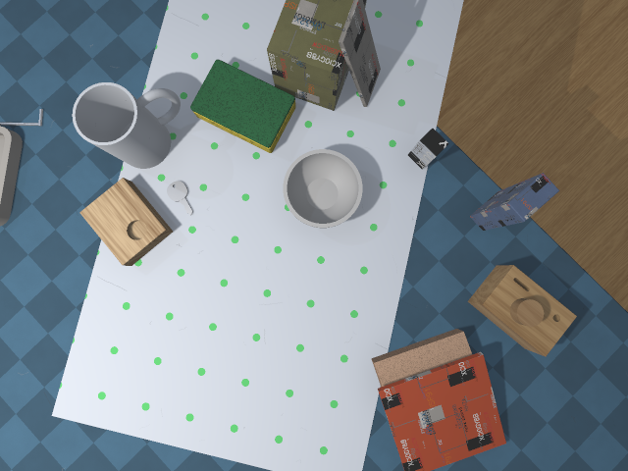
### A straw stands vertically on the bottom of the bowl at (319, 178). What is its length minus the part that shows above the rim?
3 centimeters

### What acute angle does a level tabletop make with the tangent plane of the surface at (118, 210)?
0°

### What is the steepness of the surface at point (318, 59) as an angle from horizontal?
0°

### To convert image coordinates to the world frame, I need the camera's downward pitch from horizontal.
85°

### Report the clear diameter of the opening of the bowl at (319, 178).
8 centimeters

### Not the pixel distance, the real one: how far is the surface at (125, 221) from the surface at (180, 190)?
7 centimeters

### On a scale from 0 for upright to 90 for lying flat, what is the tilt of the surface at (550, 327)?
89°

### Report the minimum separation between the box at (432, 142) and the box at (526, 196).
8 centimeters

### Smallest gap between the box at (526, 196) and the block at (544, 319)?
5 centimeters

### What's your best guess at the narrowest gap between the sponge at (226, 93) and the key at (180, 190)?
8 centimeters

